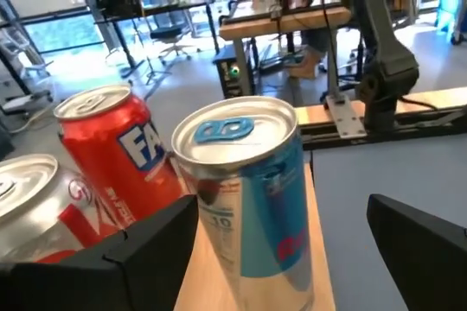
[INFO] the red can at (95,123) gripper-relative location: 5 in left / 0 in up / 3 in forward.
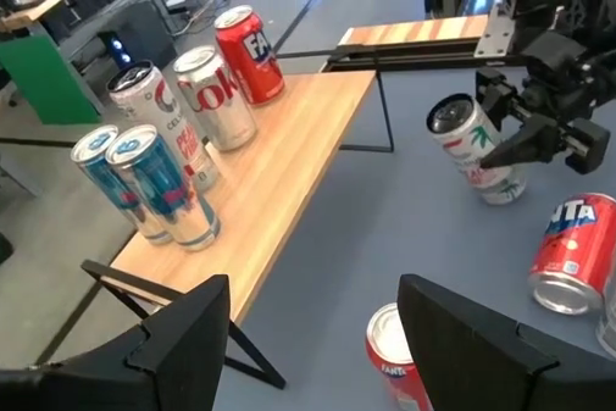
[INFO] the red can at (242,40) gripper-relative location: 2 in left / 4 in up / 15 in forward.
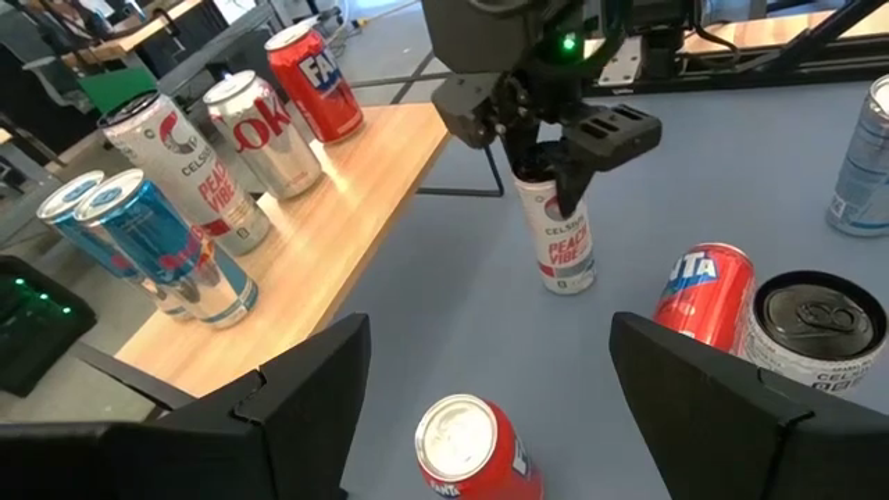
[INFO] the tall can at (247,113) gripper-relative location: 7 in left / 1 in up / 12 in forward.
